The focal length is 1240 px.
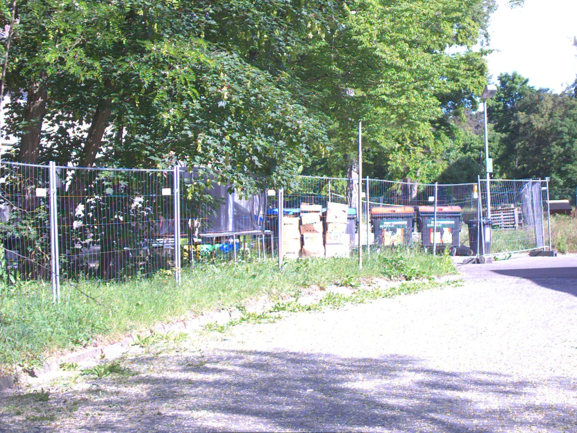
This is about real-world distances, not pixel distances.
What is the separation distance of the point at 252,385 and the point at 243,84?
834 centimetres

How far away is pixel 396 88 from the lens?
32396mm

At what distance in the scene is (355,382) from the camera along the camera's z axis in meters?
10.6

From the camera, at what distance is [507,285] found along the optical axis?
877 inches

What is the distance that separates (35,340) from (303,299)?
7046 millimetres

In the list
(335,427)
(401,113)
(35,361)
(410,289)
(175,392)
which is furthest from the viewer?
(401,113)

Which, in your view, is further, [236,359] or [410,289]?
[410,289]

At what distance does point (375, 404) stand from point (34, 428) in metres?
2.59

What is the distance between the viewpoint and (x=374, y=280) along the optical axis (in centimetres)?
2246

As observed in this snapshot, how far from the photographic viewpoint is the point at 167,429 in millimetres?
8563

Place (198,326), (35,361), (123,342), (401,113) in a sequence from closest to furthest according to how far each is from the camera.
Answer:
(35,361), (123,342), (198,326), (401,113)

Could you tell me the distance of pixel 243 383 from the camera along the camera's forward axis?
1063cm

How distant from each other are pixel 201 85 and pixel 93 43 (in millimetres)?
1876

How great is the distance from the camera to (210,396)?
9855 mm

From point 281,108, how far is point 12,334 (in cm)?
765

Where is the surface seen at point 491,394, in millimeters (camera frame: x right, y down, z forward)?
(1615, 1408, 9833)

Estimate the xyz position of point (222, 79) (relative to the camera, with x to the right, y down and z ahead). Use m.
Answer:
(-0.98, -2.03, 18.41)

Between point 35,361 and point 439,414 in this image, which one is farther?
point 35,361

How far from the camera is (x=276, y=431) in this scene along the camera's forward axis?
8.31 metres

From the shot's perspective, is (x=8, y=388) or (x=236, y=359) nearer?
(x=8, y=388)

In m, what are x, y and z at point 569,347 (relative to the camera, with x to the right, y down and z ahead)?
(2.95, 1.37, 13.01)

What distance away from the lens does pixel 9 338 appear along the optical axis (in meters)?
11.5

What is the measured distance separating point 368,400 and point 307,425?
46.0 inches
